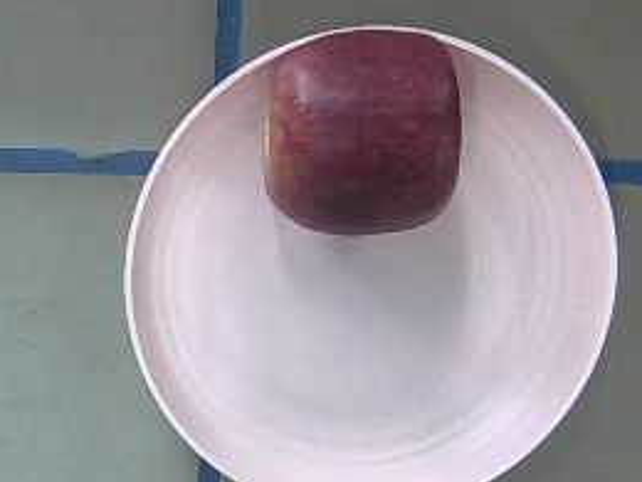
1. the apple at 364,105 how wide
6.8 centimetres
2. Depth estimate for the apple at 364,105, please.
39.7 centimetres
